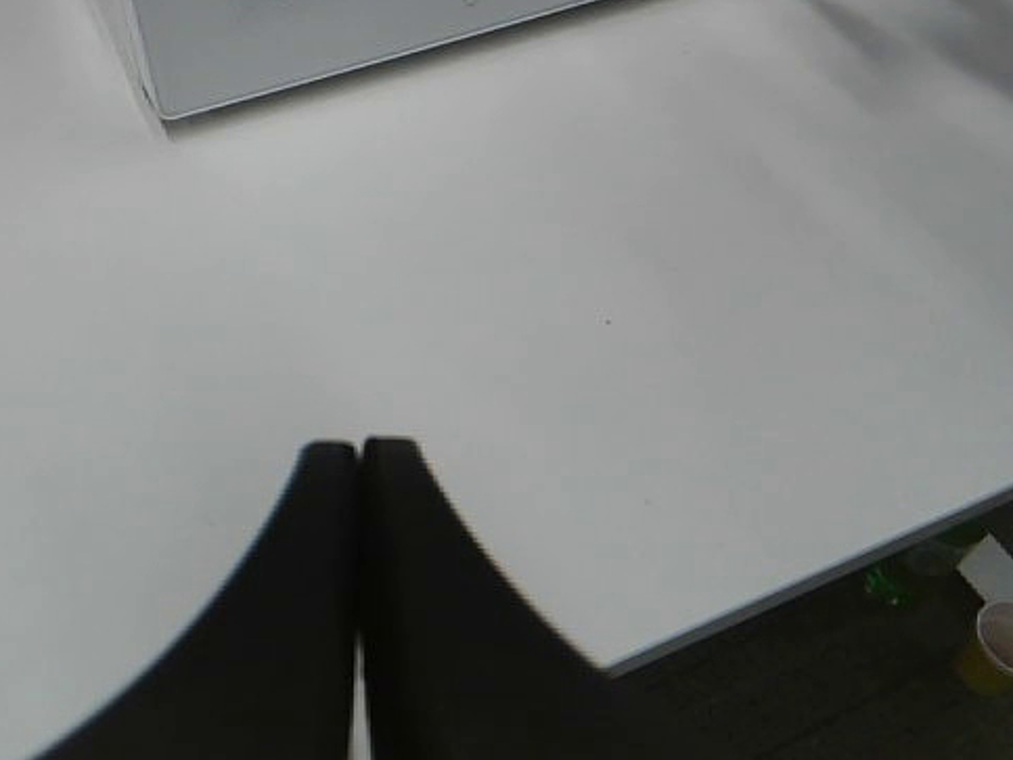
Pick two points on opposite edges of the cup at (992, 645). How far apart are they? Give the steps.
True span ≈ 10.2 cm
Edge pixels: (992, 604), (992, 694)
Apparent span = 694 - 604 = 90 px
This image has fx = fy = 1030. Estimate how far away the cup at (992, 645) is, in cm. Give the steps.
Depth = focal length · true span / apparent span = 1030 · 10.2 / 90 = 116.7 cm
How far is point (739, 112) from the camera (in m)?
0.538
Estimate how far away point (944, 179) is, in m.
0.502
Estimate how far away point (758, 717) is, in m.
1.140
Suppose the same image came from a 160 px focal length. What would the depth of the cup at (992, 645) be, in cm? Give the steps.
Depth = focal length · true span / apparent span = 160 · 10.2 / 90 = 18.1 cm
